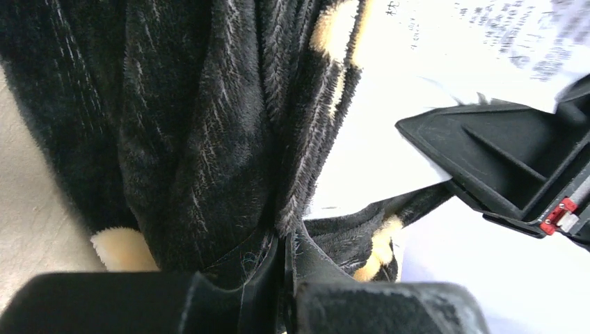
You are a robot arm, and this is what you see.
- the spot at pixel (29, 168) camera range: 6 inches.
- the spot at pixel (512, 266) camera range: 25 inches.
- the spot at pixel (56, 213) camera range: 6 inches.
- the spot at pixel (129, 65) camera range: 4 inches.
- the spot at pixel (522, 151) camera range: 6 inches.
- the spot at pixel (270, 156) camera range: 4 inches.
